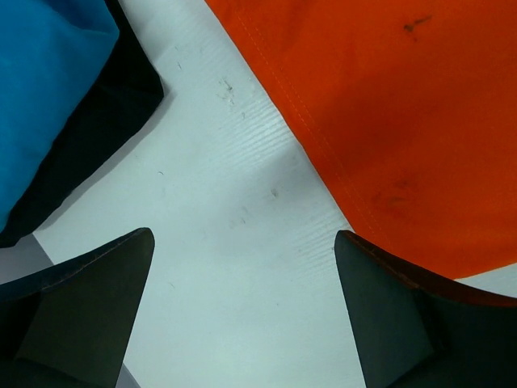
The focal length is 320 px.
What's the approach distance from the fingertips to the cloth at (393,92) in centimeters? Format: JSON
Answer: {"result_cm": 9.7}
I'm aiming for the cloth at (393,92): left or right from here? Format: JSON
Answer: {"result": "right"}
